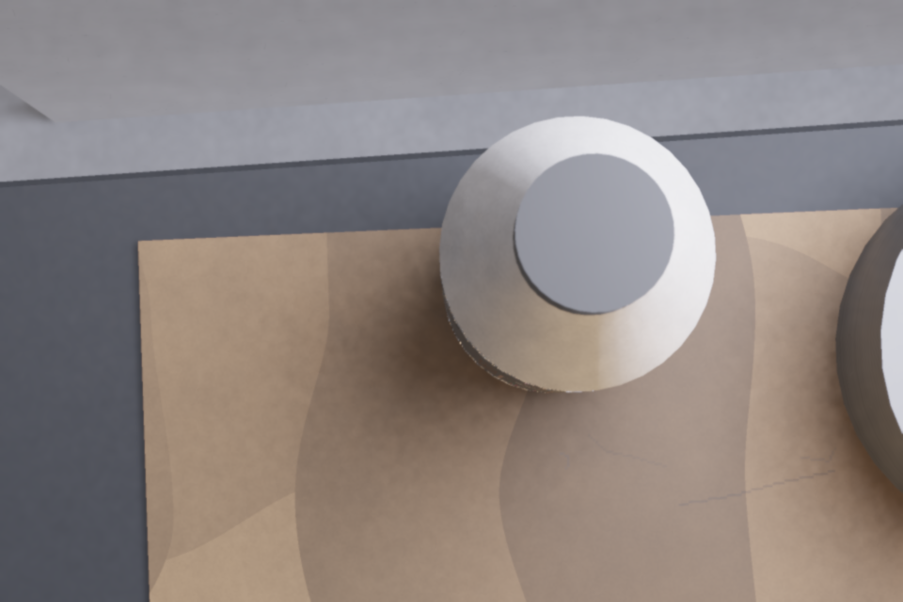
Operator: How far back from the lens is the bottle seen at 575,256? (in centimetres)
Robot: 30.1
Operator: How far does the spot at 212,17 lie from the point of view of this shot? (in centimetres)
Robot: 103.7
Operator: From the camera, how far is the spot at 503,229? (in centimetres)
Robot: 32.3
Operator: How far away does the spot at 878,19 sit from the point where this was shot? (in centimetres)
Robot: 118.0
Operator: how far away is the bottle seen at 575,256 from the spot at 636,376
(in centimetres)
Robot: 5.1
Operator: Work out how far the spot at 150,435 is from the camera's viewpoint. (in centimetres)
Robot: 44.4
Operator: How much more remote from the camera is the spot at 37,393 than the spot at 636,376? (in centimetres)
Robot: 10.3
